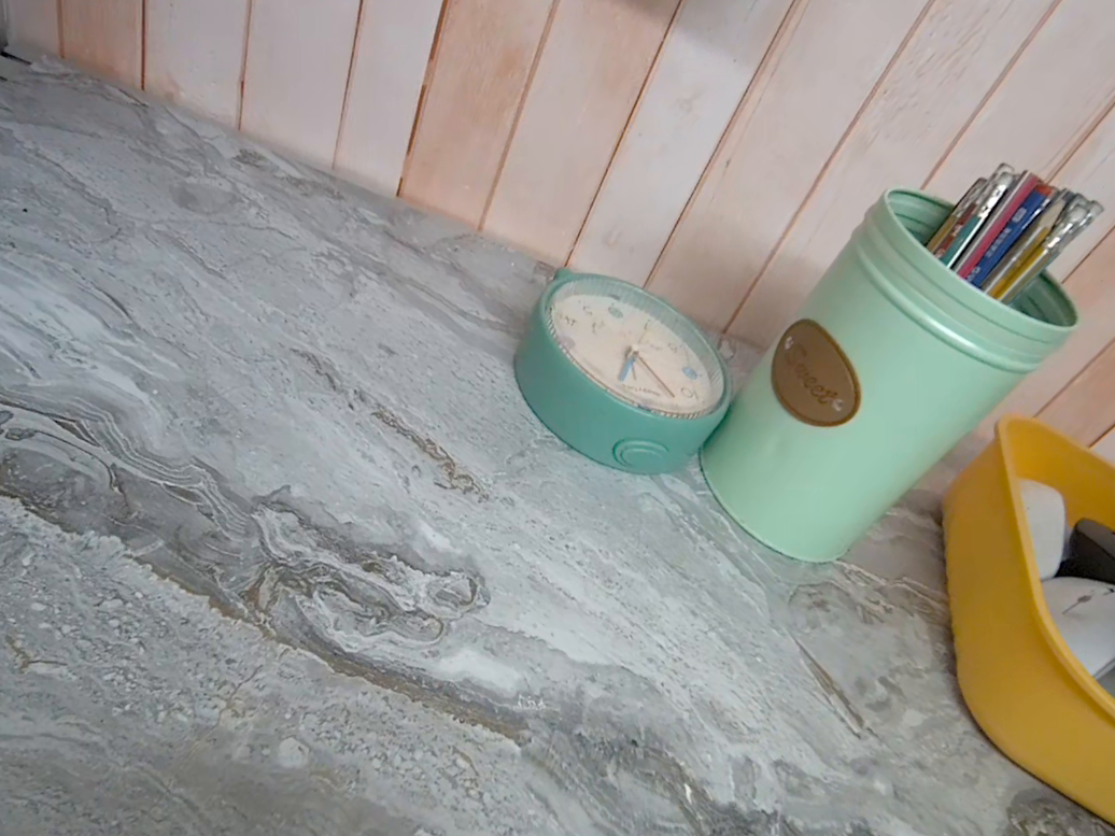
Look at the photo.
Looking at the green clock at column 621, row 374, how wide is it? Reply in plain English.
About 11.1 centimetres, judging by the image.
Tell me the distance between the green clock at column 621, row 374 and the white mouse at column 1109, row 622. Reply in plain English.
About 27.3 centimetres.
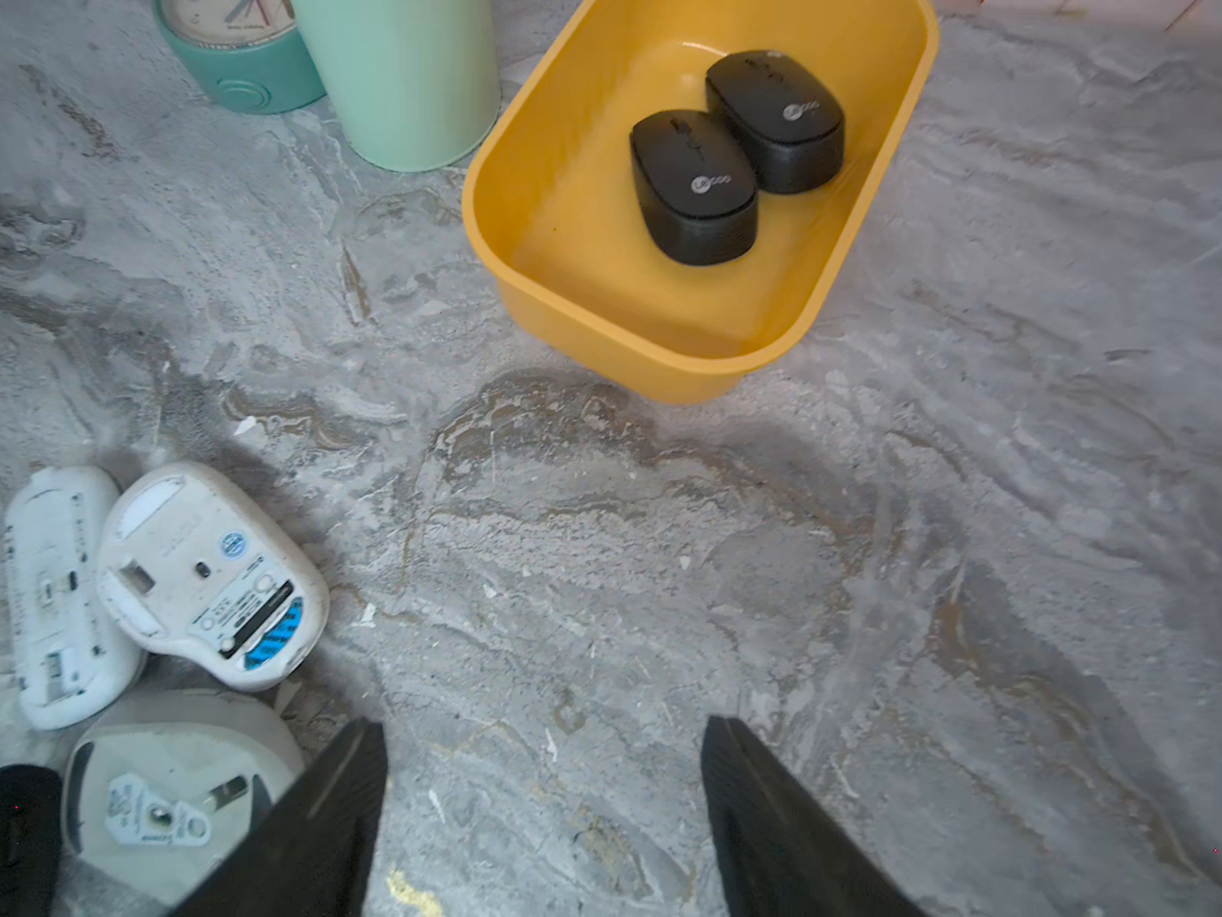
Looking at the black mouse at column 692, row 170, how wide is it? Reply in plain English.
About 6.0 centimetres, judging by the image.
